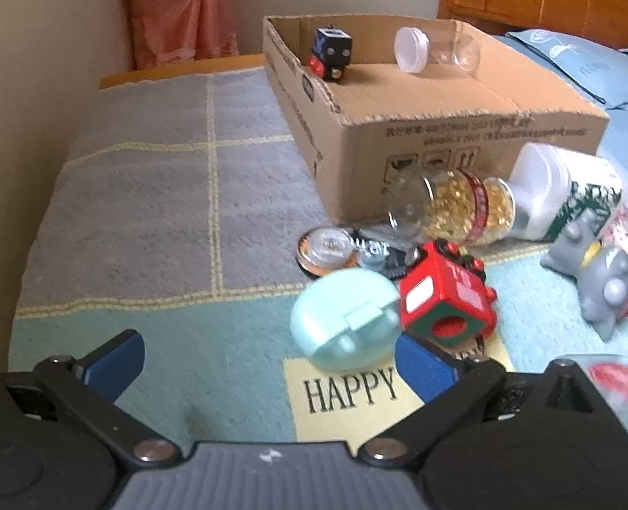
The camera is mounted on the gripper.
What distance separates the grey figurine @ <600, 277> from the red cube toy @ <446, 301>? Reply in plain English.
Straight-line distance, the grey figurine @ <600, 277> to the red cube toy @ <446, 301>: 122 millimetres.
What distance separates the black cube toy @ <331, 53> from the cardboard box @ <476, 135>? Reply in plain English.
Straight-line distance, the black cube toy @ <331, 53> to the cardboard box @ <476, 135>: 185 millimetres.
What distance separates the mint case @ <346, 320> from the spot at pixel <309, 302>? Reply in plain English.
Straight-line distance, the mint case @ <346, 320> to the spot at pixel <309, 302>: 20 millimetres.
What distance separates the spot at pixel <112, 193> from the spot at pixel <243, 319>? Reply in plain English.
Straight-line distance, the spot at pixel <112, 193> to the spot at pixel <243, 319>: 143 millimetres.
What distance separates the spot at pixel <564, 319> from the spot at pixel <427, 31>? Reply in plain English.
Straight-line distance, the spot at pixel <564, 319> to the spot at pixel <427, 31>: 360 millimetres.
What distance separates the spot at pixel <250, 376> from the spot at pixel <333, 8>? Reply in plain English.
Straight-line distance, the spot at pixel <250, 376> to the spot at pixel <333, 8>: 1230 millimetres.
